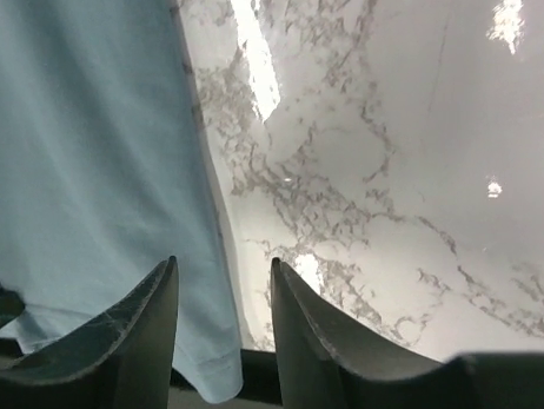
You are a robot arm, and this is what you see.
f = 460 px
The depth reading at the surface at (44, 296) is 228 mm.
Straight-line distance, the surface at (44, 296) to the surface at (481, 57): 219 mm.
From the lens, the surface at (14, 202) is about 200 mm away.
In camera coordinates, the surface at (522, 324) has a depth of 159 mm.
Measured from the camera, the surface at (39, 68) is 154 mm away.
